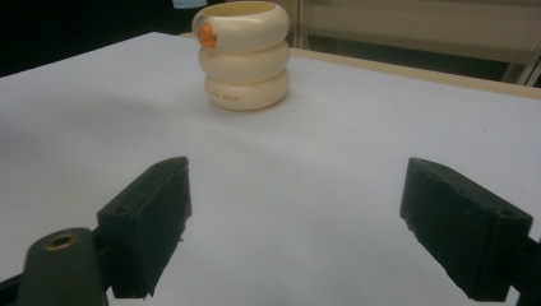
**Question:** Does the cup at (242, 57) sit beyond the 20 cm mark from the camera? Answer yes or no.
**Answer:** Yes

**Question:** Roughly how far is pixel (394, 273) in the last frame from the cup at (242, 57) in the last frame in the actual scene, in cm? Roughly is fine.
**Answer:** 23 cm

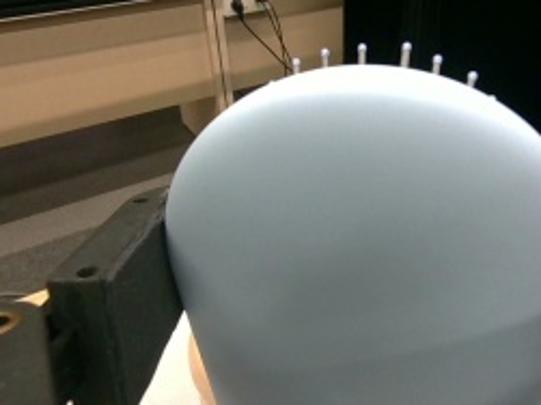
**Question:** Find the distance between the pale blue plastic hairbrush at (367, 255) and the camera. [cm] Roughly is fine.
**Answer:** 7 cm

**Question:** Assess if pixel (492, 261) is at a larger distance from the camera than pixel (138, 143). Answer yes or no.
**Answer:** No

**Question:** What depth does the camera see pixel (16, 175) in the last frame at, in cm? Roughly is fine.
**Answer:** 205 cm

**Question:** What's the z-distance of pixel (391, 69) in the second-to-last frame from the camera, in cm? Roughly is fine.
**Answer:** 45 cm

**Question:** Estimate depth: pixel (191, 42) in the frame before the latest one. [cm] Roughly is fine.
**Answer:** 53 cm

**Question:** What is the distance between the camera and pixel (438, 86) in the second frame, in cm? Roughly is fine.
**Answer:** 7 cm

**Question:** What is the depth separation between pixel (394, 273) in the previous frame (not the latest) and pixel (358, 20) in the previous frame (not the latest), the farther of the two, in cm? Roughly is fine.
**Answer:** 142 cm

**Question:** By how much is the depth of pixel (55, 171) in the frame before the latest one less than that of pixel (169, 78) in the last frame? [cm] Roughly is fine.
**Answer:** 144 cm

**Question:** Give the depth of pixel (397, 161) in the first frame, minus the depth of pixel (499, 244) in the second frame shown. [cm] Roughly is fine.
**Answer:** 17 cm

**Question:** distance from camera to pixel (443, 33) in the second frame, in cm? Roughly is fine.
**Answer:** 129 cm

